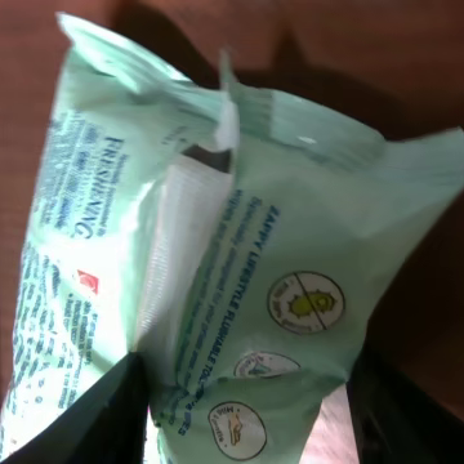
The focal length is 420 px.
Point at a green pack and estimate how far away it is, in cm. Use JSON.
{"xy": [235, 213], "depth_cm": 7.6}
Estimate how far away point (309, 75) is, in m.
0.089
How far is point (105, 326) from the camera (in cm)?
8.8
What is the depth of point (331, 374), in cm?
8.4
